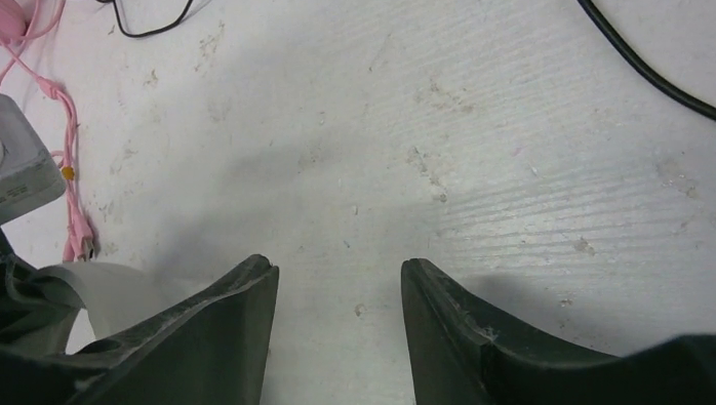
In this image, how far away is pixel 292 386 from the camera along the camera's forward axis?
0.217m

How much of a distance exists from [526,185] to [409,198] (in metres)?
0.049

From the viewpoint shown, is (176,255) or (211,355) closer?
(211,355)

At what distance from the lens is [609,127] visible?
0.154 m

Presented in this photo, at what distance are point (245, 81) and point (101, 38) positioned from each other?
0.220m

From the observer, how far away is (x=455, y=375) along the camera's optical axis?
8.6 cm

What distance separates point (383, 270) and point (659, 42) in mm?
130

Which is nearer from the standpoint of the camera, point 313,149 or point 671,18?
point 671,18

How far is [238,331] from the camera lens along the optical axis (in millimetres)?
103

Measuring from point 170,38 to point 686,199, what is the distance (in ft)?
1.076

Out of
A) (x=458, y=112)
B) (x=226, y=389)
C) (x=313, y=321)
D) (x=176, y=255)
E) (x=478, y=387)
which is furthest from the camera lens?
(x=176, y=255)

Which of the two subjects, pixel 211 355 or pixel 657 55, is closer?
pixel 211 355

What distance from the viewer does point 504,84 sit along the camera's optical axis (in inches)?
6.98

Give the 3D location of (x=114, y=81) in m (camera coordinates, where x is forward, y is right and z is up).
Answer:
(0.369, -0.206, 0.102)

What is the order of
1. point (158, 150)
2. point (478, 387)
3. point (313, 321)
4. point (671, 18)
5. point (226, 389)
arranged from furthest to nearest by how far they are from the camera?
point (158, 150) → point (313, 321) → point (671, 18) → point (226, 389) → point (478, 387)

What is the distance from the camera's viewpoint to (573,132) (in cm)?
16.0

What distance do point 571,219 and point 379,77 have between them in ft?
0.353

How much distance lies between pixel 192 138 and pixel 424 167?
0.568 ft

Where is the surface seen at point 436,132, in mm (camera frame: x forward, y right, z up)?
(191, 33, 30)

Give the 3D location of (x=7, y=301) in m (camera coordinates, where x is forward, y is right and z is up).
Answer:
(0.198, -0.162, -0.046)

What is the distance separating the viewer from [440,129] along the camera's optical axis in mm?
191

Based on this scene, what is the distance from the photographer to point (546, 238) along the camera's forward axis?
0.527ft

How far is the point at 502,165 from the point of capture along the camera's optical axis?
17.3cm
